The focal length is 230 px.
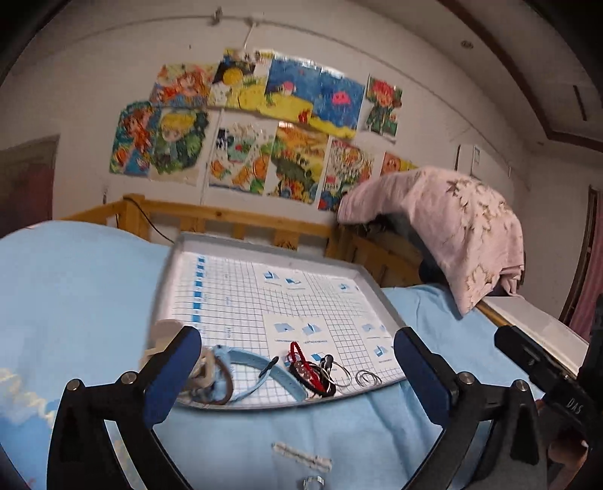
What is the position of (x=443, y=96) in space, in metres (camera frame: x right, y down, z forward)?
(0.994, -1.140, 1.041)

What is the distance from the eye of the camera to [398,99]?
3.312ft

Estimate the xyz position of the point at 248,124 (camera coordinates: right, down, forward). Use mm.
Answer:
(-226, -637, 918)

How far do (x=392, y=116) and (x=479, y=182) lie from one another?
76.0 centimetres

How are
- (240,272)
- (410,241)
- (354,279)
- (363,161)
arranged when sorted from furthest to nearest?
(363,161), (410,241), (354,279), (240,272)

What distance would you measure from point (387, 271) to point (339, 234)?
1.198 ft

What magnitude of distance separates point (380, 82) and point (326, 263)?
120.7cm

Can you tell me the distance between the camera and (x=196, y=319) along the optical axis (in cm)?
24.0

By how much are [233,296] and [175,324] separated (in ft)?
0.44

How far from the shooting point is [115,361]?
0.504ft

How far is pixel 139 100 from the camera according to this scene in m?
0.72

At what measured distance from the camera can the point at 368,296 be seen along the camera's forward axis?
431 millimetres

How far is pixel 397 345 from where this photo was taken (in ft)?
0.34

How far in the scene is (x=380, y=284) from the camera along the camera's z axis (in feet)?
2.94

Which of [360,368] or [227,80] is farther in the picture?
[227,80]

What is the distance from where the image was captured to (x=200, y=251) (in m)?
0.35

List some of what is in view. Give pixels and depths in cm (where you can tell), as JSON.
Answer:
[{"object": "pink cloth", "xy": [451, 225], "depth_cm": 49.6}, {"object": "light blue band", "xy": [248, 357]}, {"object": "white label", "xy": [302, 457], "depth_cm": 15.5}, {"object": "wooden bed rail", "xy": [234, 218], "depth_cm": 101.8}, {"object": "blanket", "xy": [75, 301]}, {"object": "small ring", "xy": [311, 480]}]
